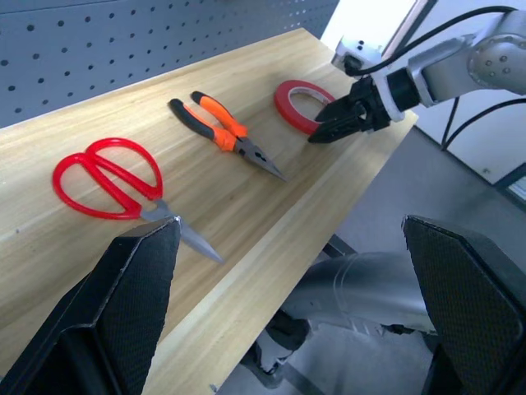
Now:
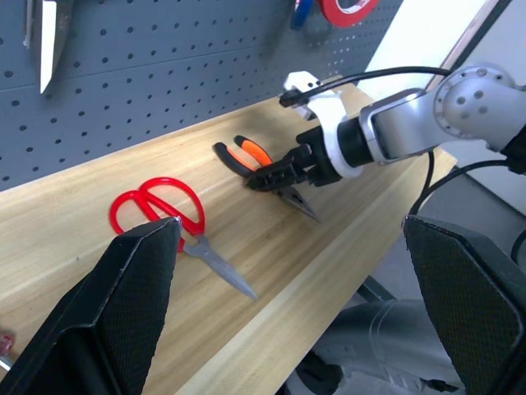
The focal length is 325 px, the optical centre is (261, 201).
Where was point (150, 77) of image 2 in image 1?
[87, 21]
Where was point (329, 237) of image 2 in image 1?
[294, 196]
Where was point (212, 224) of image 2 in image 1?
[171, 187]
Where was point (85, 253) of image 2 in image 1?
[27, 225]
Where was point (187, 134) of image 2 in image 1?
[138, 90]
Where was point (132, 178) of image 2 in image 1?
[77, 139]
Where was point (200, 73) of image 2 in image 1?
[148, 19]
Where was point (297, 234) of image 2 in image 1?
[261, 195]
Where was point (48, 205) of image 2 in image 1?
out of view
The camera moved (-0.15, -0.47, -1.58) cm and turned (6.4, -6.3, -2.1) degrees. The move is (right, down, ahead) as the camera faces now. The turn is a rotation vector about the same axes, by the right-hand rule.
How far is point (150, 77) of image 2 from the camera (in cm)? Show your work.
Match in image 1: (87, 21)
Lens distortion: small
Corrected for the turn = (87, 21) rotated by (-6.4, 6.3, 2.1) degrees = (143, 68)
Disparity in y = 68 - 77 = -9 px, too small to triangulate
Depth ~ 32.7 cm
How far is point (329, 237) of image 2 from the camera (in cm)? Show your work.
Match in image 1: (294, 196)
Lens distortion: small
Corrected for the turn = (294, 196) rotated by (-6.4, 6.3, 2.1) degrees = (330, 235)
Disparity in y = 235 - 237 = -2 px, too small to triangulate
Depth ~ 38.1 cm
